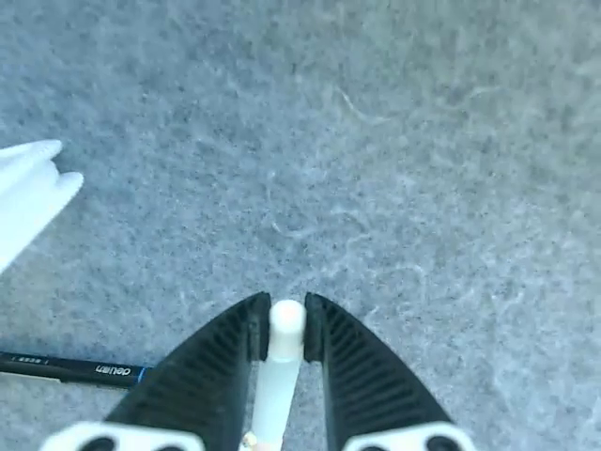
Between the point at (377, 60) and the white pen located at (271, 384), the one lying at greater depth is the point at (377, 60).
The point at (547, 323) sits 175mm from the camera.
Between the point at (216, 347) and the point at (572, 284), the one lying at greater depth is the point at (572, 284).
Judging by eye, the point at (31, 73) is 172mm from the camera.
The depth of the point at (576, 432) is 183mm.
The point at (402, 148) appears at a camera distance of 167mm.
distance from the white pen located at (271, 384) to the point at (402, 148) is roughly 100mm
